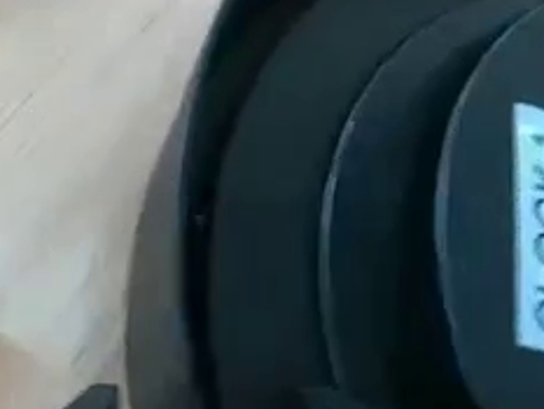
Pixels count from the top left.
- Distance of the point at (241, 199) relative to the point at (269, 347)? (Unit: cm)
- 2.4 cm or so.
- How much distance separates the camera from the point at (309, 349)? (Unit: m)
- It's about 0.109 m away.
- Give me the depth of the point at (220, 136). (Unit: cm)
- The point at (220, 136) sits about 12.3 cm away.
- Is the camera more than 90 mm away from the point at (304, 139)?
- Yep
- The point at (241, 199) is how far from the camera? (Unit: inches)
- The point at (241, 199) sits about 4.6 in away.
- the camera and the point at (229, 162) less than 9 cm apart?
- Nope
